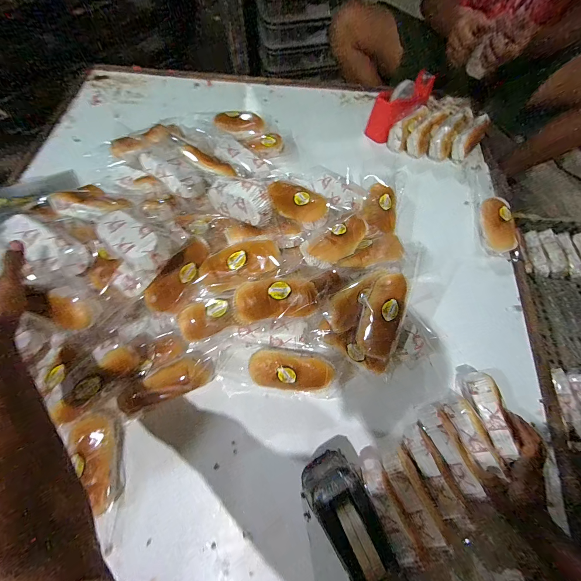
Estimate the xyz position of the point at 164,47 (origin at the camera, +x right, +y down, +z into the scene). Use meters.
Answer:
(-0.510, -0.988, 1.138)

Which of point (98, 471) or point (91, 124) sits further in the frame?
point (91, 124)

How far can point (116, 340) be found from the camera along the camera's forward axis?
45.1 centimetres

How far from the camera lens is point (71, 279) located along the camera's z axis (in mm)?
440

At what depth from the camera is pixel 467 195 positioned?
68.0 centimetres

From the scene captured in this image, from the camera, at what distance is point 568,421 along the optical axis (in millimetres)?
623

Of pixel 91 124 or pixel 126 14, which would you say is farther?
pixel 126 14

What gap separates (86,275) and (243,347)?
0.936 feet

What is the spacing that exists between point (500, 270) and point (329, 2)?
1.13 m

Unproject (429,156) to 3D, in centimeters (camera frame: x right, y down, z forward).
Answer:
(35.8, -34.5, 72.4)

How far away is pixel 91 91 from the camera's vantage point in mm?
831

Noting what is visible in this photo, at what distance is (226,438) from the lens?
47.8 centimetres

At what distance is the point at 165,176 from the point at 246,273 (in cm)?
25.7

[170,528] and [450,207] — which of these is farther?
[450,207]

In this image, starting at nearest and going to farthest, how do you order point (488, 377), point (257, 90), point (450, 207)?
point (488, 377), point (450, 207), point (257, 90)

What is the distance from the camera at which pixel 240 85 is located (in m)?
0.85

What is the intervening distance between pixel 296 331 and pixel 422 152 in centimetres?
58.4

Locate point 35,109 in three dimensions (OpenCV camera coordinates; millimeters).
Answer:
(-957, -681, 1055)

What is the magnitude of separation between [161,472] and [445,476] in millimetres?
444

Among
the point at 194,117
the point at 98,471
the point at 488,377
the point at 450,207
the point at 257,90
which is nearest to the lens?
the point at 98,471

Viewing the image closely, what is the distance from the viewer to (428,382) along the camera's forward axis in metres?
0.52

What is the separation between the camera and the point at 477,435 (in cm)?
43.8

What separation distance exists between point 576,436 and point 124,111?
4.568 feet
